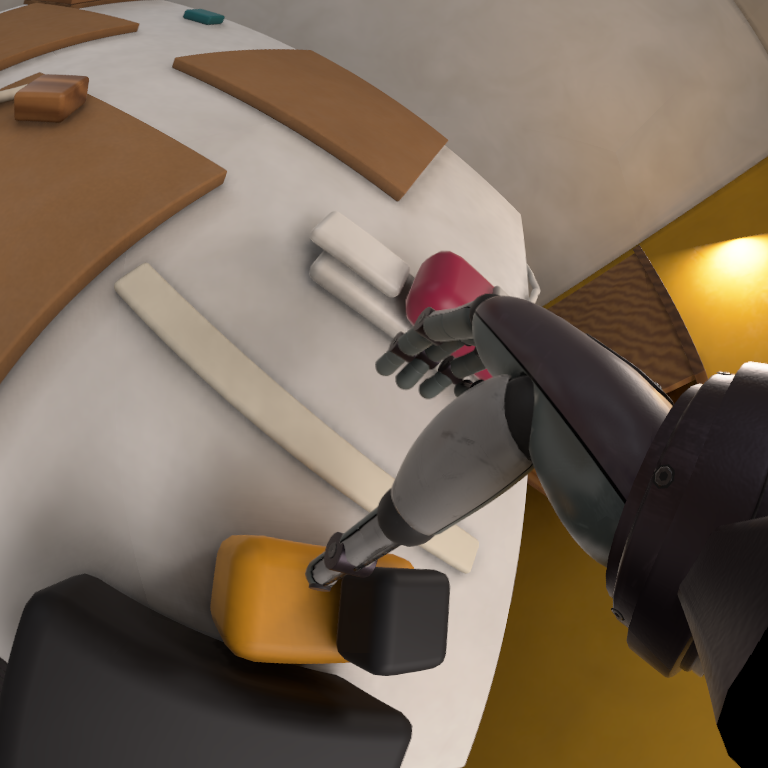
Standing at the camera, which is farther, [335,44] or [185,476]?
[335,44]

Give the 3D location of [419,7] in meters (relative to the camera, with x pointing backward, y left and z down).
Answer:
(-0.967, -0.180, -1.904)

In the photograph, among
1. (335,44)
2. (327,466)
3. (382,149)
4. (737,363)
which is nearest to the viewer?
(327,466)

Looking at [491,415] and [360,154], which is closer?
[491,415]

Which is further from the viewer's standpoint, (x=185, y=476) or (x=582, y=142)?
(x=582, y=142)

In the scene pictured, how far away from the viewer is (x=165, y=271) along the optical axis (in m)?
0.29

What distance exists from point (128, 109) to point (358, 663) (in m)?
0.74

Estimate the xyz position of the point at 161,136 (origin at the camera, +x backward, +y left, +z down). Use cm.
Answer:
(-31.0, 30.3, -33.7)

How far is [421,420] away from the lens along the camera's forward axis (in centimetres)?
40.5

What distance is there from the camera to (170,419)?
0.807 feet

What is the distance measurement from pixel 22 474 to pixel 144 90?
0.66 meters

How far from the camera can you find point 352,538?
0.12 m

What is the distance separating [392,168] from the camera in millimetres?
597

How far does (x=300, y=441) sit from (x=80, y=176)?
39.8 cm

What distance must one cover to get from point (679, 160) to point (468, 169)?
1446 millimetres

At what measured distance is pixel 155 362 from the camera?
25.4cm

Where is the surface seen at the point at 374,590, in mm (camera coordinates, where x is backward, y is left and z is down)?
(-146, 5, 100)

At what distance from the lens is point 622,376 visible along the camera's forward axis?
6.3 centimetres

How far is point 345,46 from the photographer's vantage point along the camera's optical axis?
1219mm

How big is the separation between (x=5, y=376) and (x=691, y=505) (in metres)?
0.38

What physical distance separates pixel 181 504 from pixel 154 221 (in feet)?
0.94

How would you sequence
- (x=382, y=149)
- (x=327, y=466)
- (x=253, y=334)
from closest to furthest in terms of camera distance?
(x=327, y=466), (x=253, y=334), (x=382, y=149)

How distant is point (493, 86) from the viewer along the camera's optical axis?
4.062 feet
